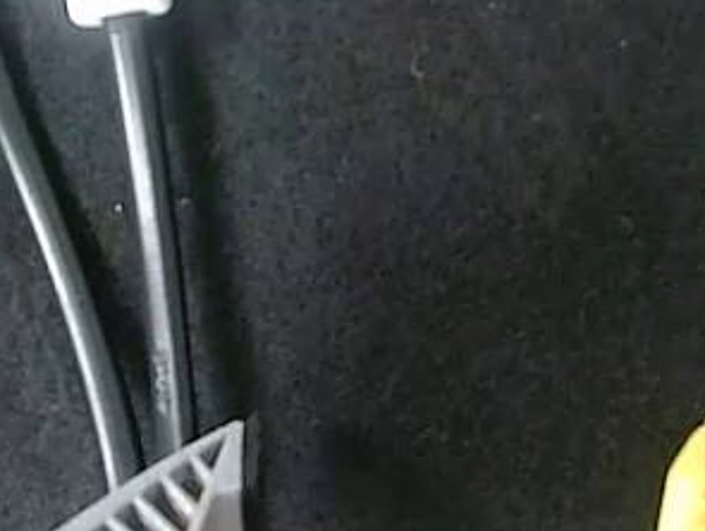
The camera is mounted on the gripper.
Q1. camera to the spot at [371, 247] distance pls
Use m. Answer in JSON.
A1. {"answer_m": 0.125}

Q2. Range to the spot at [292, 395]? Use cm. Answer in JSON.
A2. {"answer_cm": 12.8}

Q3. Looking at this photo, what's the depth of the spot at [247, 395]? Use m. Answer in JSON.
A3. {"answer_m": 0.130}

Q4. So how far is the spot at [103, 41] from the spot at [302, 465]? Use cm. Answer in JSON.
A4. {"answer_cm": 5.6}

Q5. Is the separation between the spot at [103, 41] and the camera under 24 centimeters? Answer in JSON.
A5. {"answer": true}

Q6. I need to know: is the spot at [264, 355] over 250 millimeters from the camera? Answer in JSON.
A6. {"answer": false}

